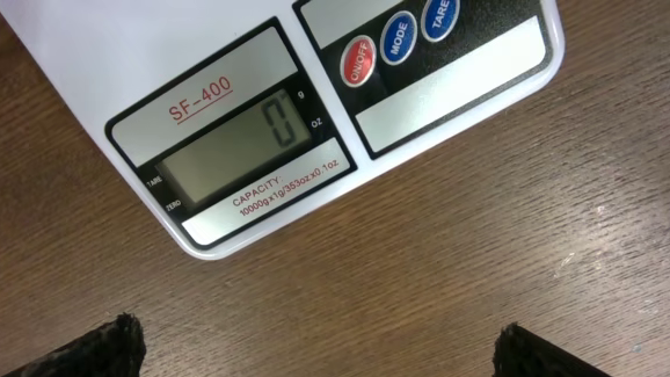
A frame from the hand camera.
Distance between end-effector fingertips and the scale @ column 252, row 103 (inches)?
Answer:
3.1 in
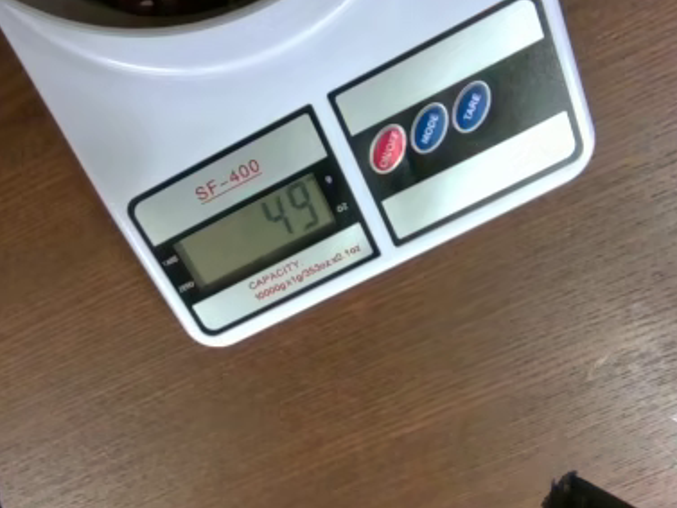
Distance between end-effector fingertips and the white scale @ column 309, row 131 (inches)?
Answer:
4.9 in
